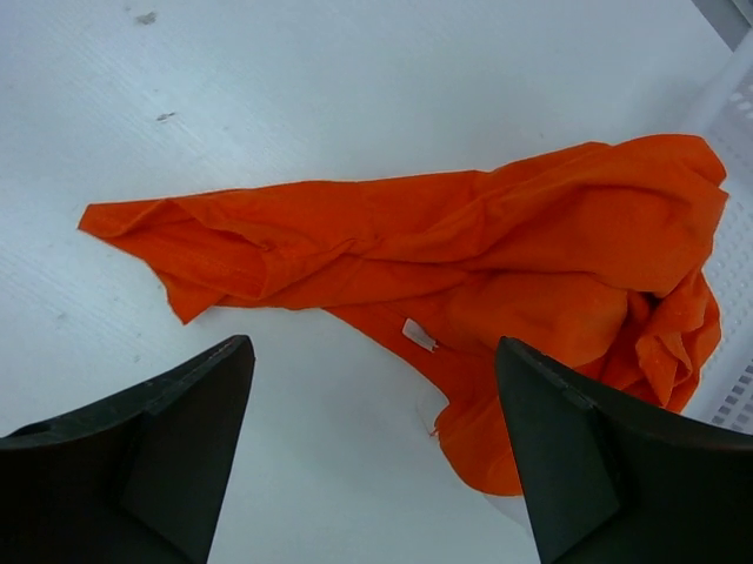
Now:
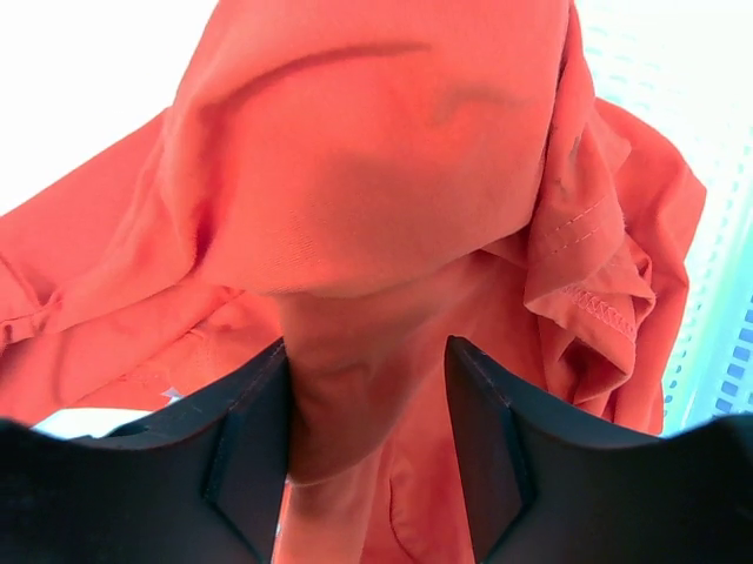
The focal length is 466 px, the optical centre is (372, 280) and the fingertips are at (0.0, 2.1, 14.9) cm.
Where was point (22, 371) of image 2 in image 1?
[331, 272]
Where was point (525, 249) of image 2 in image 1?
[653, 310]
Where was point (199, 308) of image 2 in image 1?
[448, 282]
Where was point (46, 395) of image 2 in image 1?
[330, 293]
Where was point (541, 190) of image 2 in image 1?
[680, 283]
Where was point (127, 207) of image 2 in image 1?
[455, 210]
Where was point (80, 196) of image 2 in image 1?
[413, 192]
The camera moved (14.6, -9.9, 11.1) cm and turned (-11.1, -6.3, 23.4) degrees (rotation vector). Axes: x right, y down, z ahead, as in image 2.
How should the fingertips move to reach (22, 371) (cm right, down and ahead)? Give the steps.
Same point in image 1: (331, 272)
Lens distortion: small
With the camera's turn undone = (331, 272) rotated by (11.1, 6.3, -23.4) degrees = (363, 190)
Disparity in x = 363 - 22 = 341 px
Pixels from centre = 363 - 372 = -9 px
Depth = (focal length × move right - pixels from centre × move ahead) / disparity = (466 × 14.6 - (-9) × 11.1) / 341 = (6803.6 - (-99.9)) / 341 = 6903.5 / 341 = 20.2 cm
Right of the camera ≈ -15.4 cm
Down from the camera ≈ 4.1 cm
From the fingertips = (right, down, depth) - fingertips = (-15.4, 4.1, 20.2) - (0.0, 2.1, 14.9) = (-15.4, 2.0, 5.3) cm
If I closed now, would that point be between the fingertips? no
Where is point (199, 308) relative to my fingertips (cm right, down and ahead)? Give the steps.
Same point in image 1: (448, 282)
Lens distortion: small
With the camera's turn undone = (448, 282) rotated by (11.1, 6.3, -23.4) degrees = (478, 149)
Disparity in x = 478 - 199 = 279 px
Pixels from centre = 478 - 372 = 106 px
Depth = (focal length × move right - pixels from centre × move ahead) / disparity = (466 × 14.6 - 106 × 11.1) / 279 = (6803.6 - 1176.6) / 279 = 5627 / 279 = 20.2 cm
Right of the camera = (x - centre x) × depth / focal length = (199 - 372) × 20.2 / 466 = -7.5 cm
Down from the camera = (y - centre y) × depth / focal length = (308 - 280) × 20.2 / 466 = 1.2 cm
From the fingertips = (right, down, depth) - fingertips = (-7.5, 1.2, 20.2) - (0.0, 2.1, 14.9) = (-7.5, -0.9, 5.3) cm
If I closed now, would that point be between the fingertips? no
